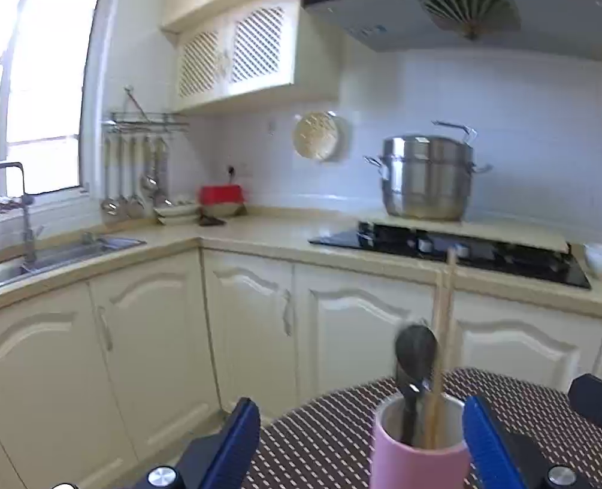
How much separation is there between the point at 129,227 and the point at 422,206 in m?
1.168

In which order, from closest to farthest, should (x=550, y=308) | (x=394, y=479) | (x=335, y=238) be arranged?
(x=394, y=479)
(x=550, y=308)
(x=335, y=238)

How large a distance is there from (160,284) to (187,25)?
3.909 feet

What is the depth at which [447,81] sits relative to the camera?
1161 millimetres

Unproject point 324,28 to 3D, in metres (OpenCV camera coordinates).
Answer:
(0.056, -0.862, 1.284)

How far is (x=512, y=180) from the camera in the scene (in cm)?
107.8

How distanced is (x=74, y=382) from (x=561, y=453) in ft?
3.454

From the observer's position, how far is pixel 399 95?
50.63 inches

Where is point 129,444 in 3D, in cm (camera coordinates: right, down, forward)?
(-57.5, 59.3, 95.6)

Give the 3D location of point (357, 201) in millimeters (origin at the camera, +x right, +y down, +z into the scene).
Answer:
(221, -174, 1466)

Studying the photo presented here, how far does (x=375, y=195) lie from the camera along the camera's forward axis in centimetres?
141.5

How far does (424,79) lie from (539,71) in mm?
418

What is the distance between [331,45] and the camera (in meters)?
1.343

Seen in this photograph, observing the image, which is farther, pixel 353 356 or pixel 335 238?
pixel 335 238

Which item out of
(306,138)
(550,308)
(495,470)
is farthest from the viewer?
(306,138)

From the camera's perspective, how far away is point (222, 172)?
1850 mm

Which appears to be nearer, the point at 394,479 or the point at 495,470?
the point at 495,470

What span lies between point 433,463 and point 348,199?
133.6 centimetres

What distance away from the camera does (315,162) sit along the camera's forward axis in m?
1.550

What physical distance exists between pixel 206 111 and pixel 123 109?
39.7 centimetres

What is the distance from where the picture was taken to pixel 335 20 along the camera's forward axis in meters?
1.039

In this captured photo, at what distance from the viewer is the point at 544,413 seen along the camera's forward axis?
35.3 cm

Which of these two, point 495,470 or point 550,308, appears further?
point 550,308
